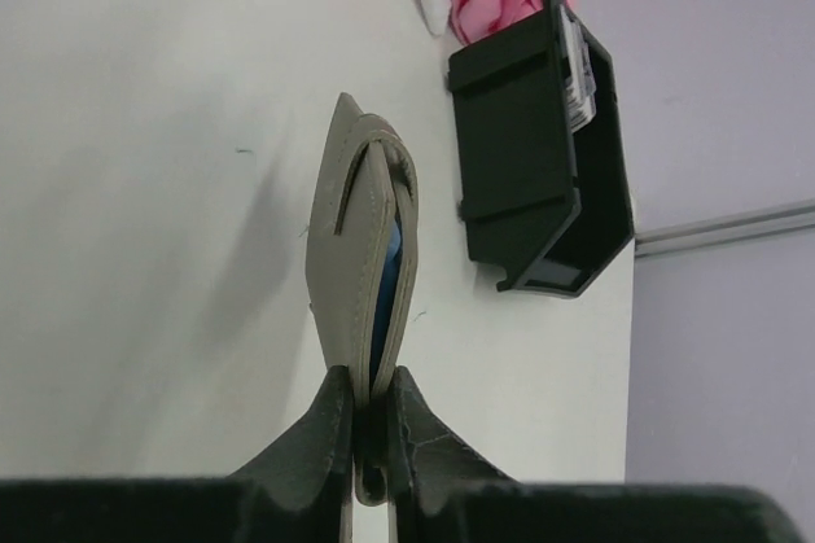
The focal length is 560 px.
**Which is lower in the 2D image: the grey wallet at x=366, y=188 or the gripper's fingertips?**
The gripper's fingertips are lower in the 2D image.

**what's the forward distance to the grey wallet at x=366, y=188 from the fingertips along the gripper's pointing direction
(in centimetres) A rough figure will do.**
About 3 centimetres along the axis.

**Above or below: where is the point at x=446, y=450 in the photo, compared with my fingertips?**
The point at x=446, y=450 appears below the fingertips in the photo.

